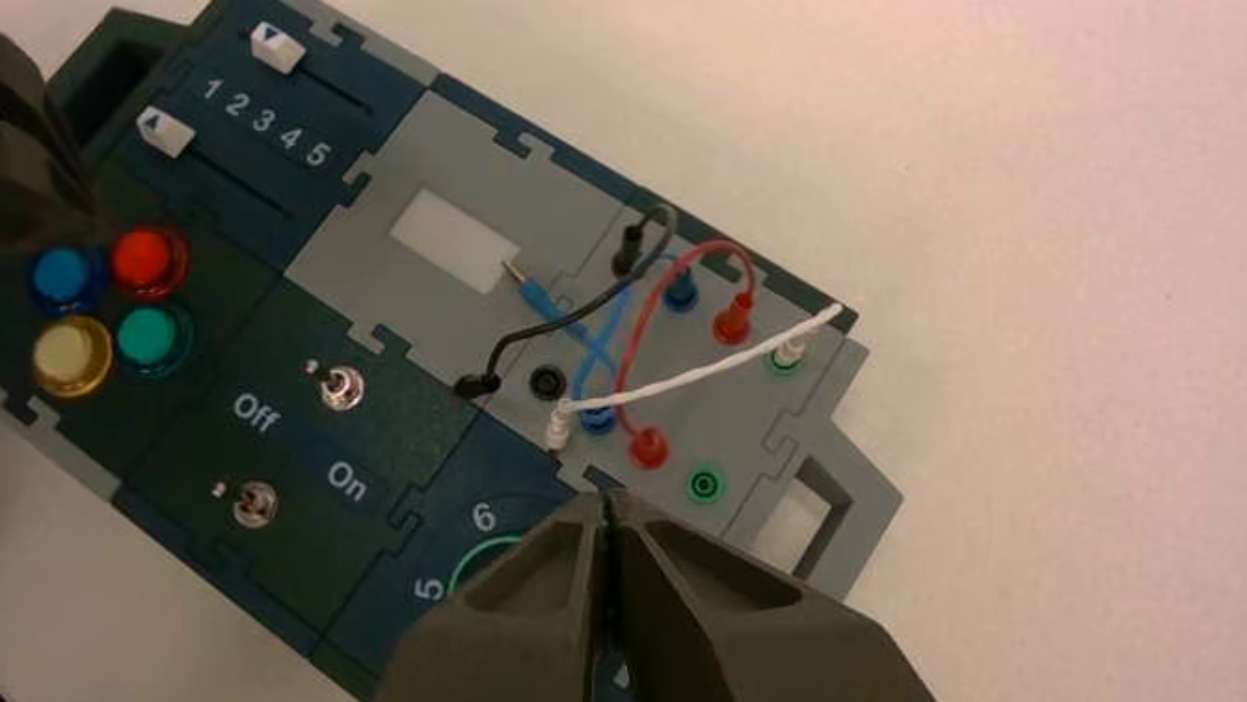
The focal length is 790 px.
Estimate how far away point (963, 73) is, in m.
0.411
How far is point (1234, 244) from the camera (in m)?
0.379
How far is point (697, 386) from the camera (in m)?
0.295
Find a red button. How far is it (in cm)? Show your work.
Location: (151, 250)
Opposite edges: (149, 228), (149, 298)
Apparent size = 298 - 228 = 70 px
True size ~ 2.8 cm
Depth = focal length * true size / apparent size = 790 * 2.8 / 70 = 31.6 cm
